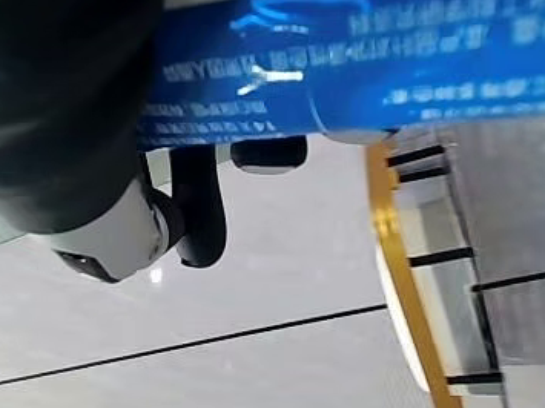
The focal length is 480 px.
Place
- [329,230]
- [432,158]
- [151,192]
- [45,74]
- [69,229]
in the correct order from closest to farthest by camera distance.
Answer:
[45,74] → [69,229] → [151,192] → [432,158] → [329,230]

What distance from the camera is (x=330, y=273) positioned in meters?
0.481

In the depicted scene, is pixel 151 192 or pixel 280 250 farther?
pixel 280 250

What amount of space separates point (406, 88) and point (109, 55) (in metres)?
0.044

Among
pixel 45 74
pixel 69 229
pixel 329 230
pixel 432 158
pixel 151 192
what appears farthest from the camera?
pixel 329 230

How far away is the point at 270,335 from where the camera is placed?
518mm

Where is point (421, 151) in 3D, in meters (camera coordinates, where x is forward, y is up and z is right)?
(0.340, 0.035, 0.097)

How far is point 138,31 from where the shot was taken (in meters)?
0.072

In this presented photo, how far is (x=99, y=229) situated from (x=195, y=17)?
0.130 feet

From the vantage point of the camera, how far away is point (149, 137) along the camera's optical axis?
9.2cm

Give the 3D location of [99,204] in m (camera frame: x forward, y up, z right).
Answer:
(0.081, 0.000, -0.030)

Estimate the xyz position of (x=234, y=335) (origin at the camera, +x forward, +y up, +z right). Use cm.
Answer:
(52.5, -14.3, -4.3)

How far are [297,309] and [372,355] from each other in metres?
0.095

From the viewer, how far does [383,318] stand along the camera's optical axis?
1.627 ft

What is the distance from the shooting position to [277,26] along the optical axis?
2.94 inches

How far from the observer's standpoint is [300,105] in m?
0.081

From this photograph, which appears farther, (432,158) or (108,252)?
(432,158)

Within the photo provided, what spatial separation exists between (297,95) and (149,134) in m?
0.030

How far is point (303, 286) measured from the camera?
0.489m

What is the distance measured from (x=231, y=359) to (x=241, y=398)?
6.5 centimetres

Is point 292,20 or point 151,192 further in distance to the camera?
point 151,192

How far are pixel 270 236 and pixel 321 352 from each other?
149 millimetres

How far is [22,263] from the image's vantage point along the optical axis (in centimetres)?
48.8
